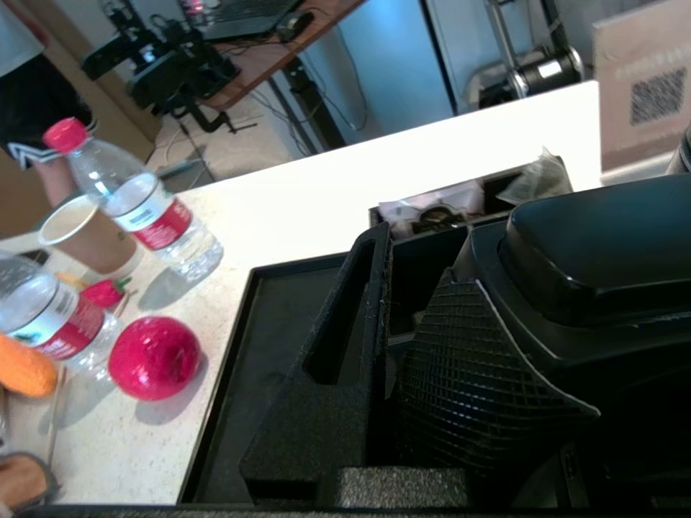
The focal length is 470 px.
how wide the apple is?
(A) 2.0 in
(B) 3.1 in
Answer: (B) 3.1 in
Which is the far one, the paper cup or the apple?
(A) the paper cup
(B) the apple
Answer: (A) the paper cup
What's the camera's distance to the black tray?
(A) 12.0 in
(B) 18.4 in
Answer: (B) 18.4 in
